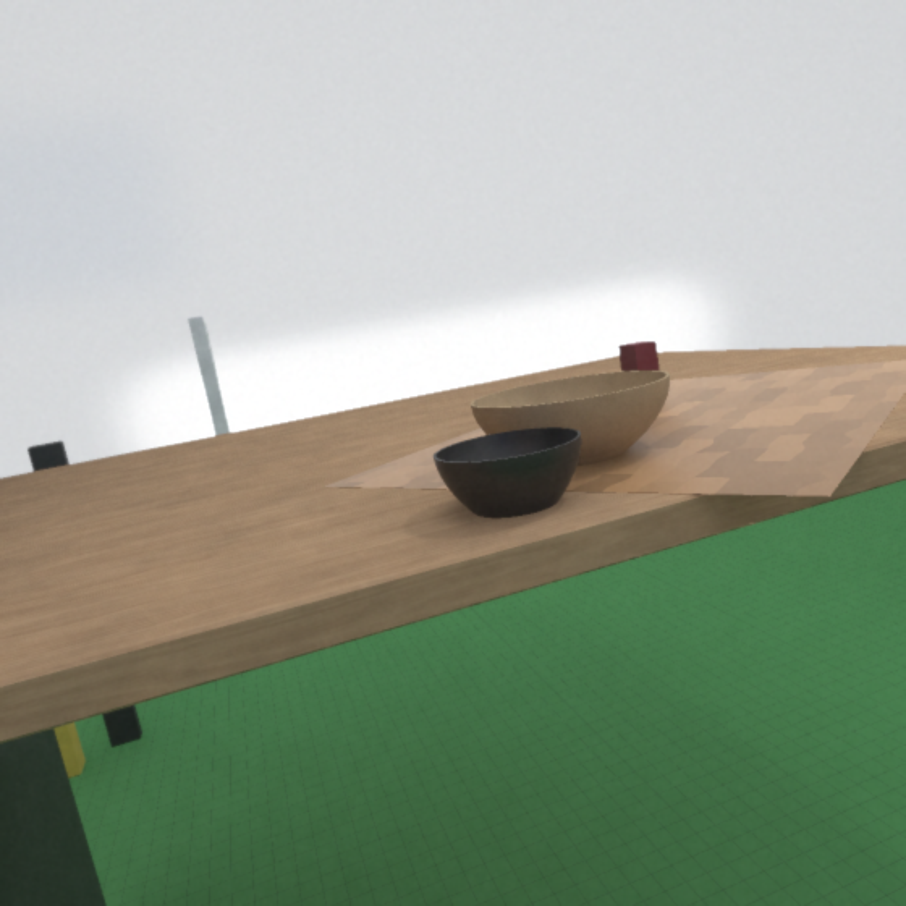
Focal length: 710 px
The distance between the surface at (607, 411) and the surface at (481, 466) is 13.2cm.
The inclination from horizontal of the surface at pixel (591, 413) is 73 degrees.
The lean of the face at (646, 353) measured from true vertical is 0 degrees.
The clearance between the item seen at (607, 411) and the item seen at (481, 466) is 1.0cm.
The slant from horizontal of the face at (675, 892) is 0 degrees.
